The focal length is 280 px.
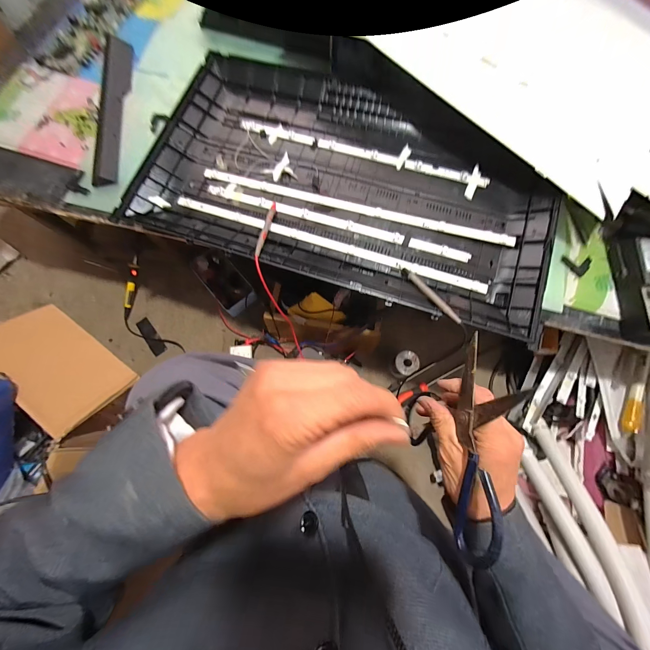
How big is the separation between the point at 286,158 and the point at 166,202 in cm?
24.2

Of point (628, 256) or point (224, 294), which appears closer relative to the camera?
point (628, 256)

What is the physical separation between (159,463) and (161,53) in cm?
88.8

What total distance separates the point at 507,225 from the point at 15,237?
1328 millimetres

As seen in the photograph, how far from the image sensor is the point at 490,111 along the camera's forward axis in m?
0.472

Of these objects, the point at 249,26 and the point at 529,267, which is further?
the point at 249,26

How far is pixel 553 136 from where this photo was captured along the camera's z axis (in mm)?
467

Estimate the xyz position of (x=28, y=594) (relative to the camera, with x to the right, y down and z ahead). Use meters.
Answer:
(-0.199, 0.180, 0.188)

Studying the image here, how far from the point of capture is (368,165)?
0.536 m

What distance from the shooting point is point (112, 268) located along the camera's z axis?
2.647 feet

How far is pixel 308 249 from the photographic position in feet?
1.624

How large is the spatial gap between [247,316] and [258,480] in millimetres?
633

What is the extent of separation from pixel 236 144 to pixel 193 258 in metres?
0.332

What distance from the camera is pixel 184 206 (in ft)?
1.735

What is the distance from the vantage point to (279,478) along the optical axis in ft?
0.514

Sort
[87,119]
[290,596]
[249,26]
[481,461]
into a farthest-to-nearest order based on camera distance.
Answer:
1. [249,26]
2. [87,119]
3. [481,461]
4. [290,596]

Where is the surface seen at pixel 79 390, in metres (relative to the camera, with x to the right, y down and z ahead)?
(-0.404, 0.107, 0.462)

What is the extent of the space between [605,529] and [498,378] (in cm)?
33.8

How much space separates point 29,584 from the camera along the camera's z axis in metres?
0.187

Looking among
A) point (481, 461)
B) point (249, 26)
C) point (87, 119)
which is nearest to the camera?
point (481, 461)

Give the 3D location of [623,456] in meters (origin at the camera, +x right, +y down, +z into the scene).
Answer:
(0.627, 0.275, 0.590)

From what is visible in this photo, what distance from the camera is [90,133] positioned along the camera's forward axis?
1.873 feet

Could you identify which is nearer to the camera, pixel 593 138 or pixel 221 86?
pixel 593 138
